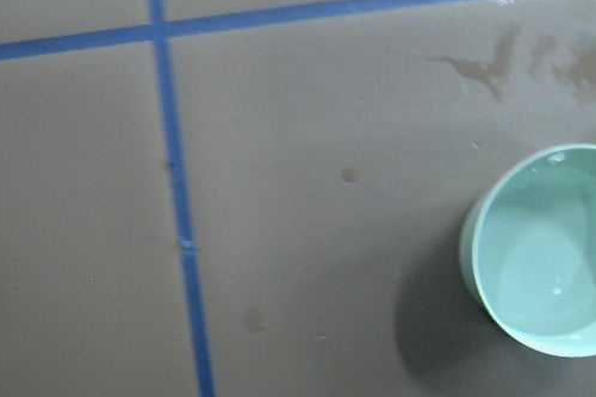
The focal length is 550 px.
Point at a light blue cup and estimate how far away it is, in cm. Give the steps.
Location: (535, 235)
Edges: (535, 154), (535, 348)
Size in the image = 348 - 154 = 194 px
Real size ≈ 11.3 cm
Depth = focal length · real size / size in the image = 550 · 11.3 / 194 = 32.0 cm
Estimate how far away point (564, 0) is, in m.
0.345
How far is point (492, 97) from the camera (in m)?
0.347
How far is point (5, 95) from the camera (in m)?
0.339
